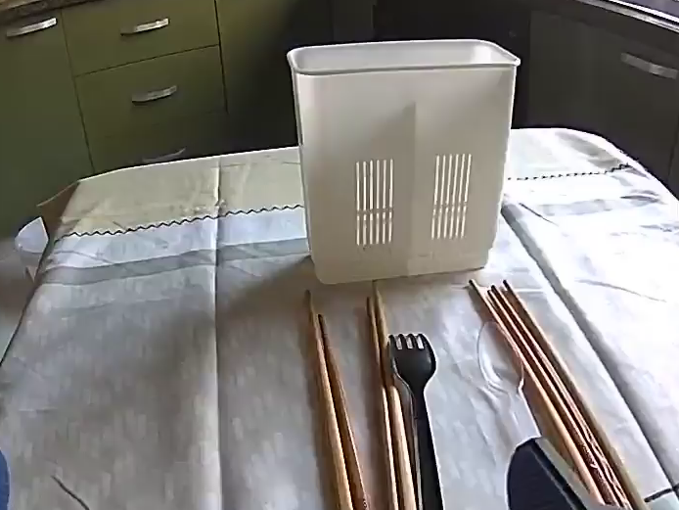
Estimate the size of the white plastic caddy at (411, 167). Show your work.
Physical span: about 16.4 cm
Edge pixels: (401, 41), (421, 275)
Span in the image = sqrt((421 - 401)^2 + (275 - 41)^2) = 235 px
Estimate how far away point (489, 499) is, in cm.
27.0
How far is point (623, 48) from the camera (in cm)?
89.8
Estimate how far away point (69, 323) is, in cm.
41.7
